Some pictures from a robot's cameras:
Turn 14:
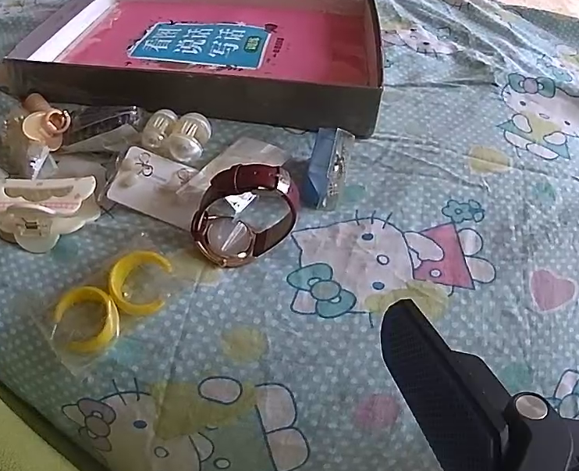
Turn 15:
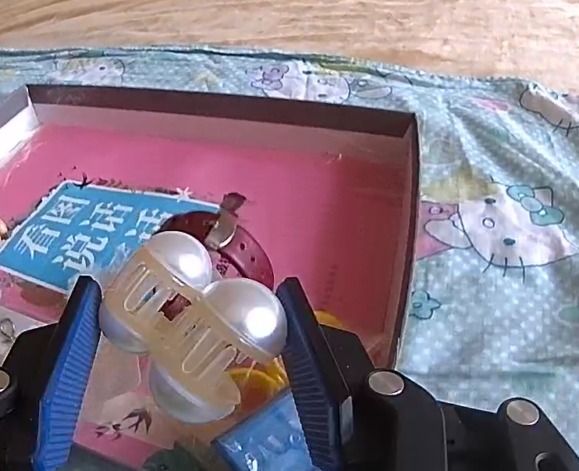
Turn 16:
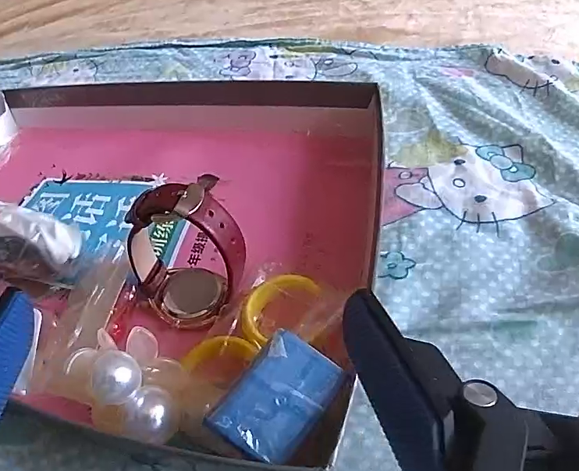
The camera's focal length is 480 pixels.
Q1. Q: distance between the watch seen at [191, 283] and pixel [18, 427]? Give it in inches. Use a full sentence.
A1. In the real scene, the watch seen at [191, 283] and pixel [18, 427] are separated by 4.2 in, point to point.

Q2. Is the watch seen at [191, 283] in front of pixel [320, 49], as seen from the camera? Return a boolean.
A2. True

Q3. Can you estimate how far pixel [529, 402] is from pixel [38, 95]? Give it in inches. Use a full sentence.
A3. The actual distance between pixel [38, 95] and pixel [529, 402] is close to 15.0 in.

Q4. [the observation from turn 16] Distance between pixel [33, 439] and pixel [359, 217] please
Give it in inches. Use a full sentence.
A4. The actual distance between pixel [33, 439] and pixel [359, 217] is close to 7.6 in.

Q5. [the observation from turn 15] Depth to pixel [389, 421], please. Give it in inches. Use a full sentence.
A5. Pixel [389, 421] is at a depth of 2.9 in.

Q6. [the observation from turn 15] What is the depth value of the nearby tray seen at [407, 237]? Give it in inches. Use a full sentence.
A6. Relative to the camera, the nearby tray seen at [407, 237] sits at a depth of 8.6 in.

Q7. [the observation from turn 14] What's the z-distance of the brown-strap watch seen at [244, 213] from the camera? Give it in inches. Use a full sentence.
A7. Along the camera's viewing axis, the brown-strap watch seen at [244, 213] is 11.8 in out.

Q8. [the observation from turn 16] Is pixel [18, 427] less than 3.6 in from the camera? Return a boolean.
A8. False

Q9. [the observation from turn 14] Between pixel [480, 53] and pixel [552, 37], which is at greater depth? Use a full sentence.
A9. Out of pixel [480, 53] and pixel [552, 37], the one further from the camera is pixel [552, 37].

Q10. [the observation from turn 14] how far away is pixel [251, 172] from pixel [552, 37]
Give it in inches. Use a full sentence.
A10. Measured in 3D, the distance from pixel [552, 37] to pixel [251, 172] is 19.6 in.

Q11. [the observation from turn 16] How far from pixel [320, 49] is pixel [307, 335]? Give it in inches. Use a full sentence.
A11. The direct distance between pixel [307, 335] and pixel [320, 49] works out to 11.2 in.

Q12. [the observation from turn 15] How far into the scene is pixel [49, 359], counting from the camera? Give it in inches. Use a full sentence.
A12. The distance from the camera to pixel [49, 359] is 3.1 in.

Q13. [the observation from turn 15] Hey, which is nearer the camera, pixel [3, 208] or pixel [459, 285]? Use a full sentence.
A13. Of pixel [3, 208] and pixel [459, 285], the shallower in depth is pixel [459, 285].

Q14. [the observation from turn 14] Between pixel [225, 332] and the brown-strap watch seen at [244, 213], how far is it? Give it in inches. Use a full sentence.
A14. Between the brown-strap watch seen at [244, 213] and pixel [225, 332], the distance is 3.2 in.

